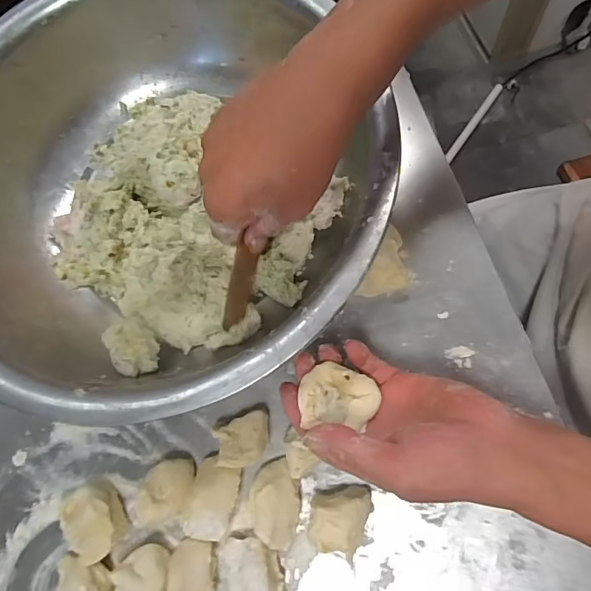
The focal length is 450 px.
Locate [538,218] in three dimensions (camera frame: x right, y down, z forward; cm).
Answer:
(29.7, -9.6, 52.4)

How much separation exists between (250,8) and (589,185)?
1.407 ft

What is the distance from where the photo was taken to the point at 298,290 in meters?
0.383

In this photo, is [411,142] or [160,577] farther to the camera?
[411,142]

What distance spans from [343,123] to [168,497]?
304mm

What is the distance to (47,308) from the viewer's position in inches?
16.08

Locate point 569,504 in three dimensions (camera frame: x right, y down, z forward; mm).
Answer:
(158, 118, 265)

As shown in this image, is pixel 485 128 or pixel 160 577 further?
pixel 485 128

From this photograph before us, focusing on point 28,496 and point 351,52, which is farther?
point 28,496

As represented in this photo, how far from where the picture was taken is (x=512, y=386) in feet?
1.224

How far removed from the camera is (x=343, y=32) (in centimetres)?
22.7

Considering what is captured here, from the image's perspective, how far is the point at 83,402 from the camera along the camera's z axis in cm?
31.3

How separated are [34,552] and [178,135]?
0.365 meters

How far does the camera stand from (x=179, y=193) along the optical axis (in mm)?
390

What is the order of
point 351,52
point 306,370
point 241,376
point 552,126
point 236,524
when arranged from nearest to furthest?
point 351,52 < point 241,376 < point 306,370 < point 236,524 < point 552,126

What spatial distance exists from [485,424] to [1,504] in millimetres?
389

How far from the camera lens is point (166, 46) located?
0.442 meters

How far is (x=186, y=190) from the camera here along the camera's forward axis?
388 mm

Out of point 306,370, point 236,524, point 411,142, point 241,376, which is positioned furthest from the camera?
point 411,142

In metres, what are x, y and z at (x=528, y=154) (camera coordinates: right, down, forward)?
(0.682, -0.417, 1.233)

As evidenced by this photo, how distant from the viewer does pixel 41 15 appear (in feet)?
1.270

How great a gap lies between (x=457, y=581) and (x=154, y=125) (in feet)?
1.503

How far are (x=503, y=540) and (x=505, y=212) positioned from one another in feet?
1.235
